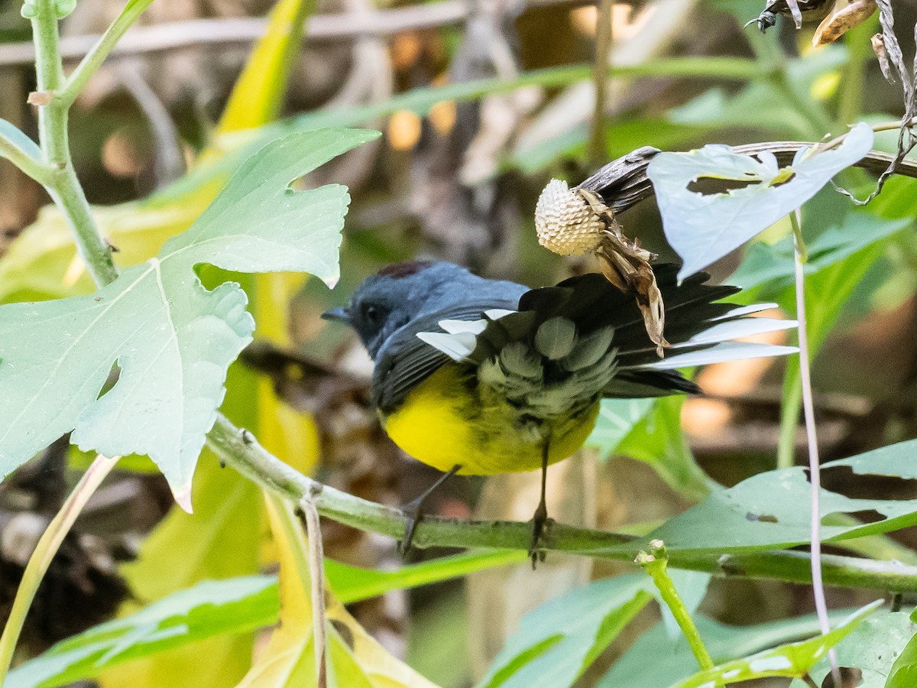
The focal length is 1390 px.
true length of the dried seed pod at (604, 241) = 3.7 centimetres
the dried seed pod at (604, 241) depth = 26.2 centimetres
